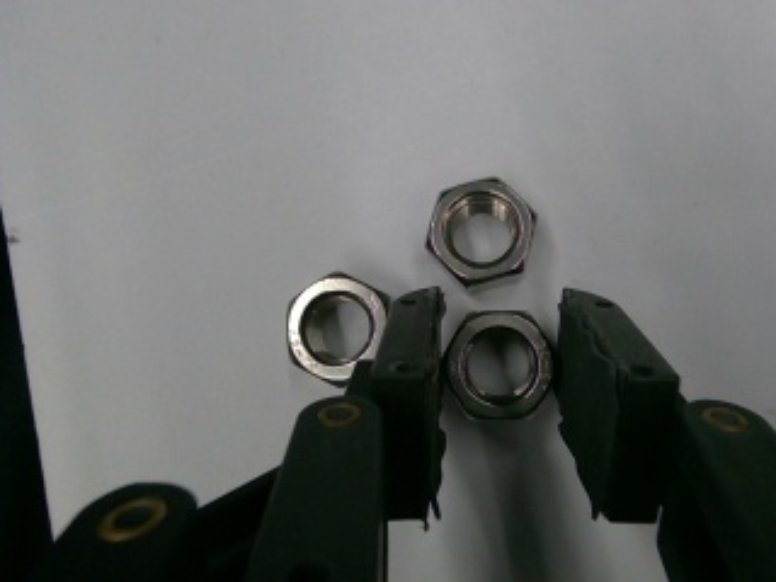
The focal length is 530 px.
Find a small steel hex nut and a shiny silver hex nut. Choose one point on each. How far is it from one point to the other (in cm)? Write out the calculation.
Small steel hex nut: at (481, 197), depth ≈ 10.9 cm
Shiny silver hex nut: at (335, 289), depth ≈ 10.8 cm
Offset in the image plane ≈ 3.5 cm
Depth offset = 10.9 - 10.8 = 0.1 cm
Distance = √(offset in the image plane² + depth offset²) = √(3.5² + 0.1²) = 3.5 cm
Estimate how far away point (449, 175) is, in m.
0.12
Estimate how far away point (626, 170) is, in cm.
11.4
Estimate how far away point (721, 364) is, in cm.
10.7
